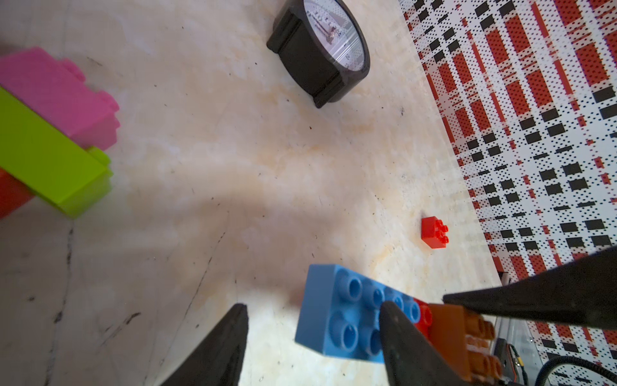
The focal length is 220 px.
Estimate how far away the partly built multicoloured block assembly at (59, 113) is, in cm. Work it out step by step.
True span: about 5.7 cm
Opposite edges: (59, 60), (59, 209)
Span in the image = 209 - 60 = 149 px
Depth = focal length * true span / span in the image = 220 * 5.7 / 149 = 8.4 cm
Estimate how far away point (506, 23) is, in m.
0.459
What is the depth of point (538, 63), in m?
0.438
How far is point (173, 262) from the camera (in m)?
0.121
